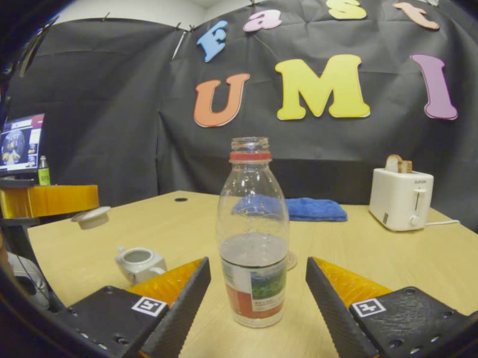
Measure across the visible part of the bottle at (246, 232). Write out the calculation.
Real span ≈ 5.7 cm
Edges: (216, 232), (288, 232)
Span in the image = 288 - 216 = 72 px
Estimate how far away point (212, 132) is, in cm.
85.8
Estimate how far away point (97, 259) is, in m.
0.272
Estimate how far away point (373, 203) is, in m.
0.563
